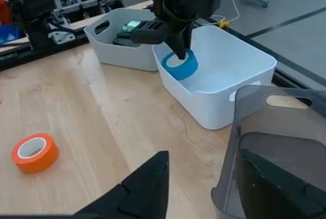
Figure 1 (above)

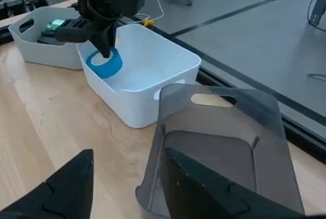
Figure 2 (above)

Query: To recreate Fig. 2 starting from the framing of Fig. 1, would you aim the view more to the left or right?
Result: right
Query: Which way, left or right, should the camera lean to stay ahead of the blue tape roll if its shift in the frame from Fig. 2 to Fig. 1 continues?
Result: right
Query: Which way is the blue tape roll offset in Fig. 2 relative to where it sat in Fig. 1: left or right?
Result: left
